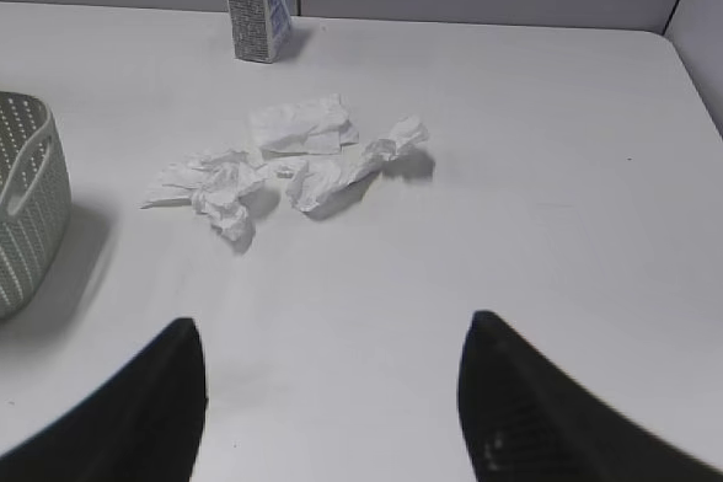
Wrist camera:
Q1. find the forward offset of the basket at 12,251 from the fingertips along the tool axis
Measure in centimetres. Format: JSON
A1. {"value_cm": 24.0}

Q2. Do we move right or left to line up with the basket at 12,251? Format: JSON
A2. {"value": "left"}

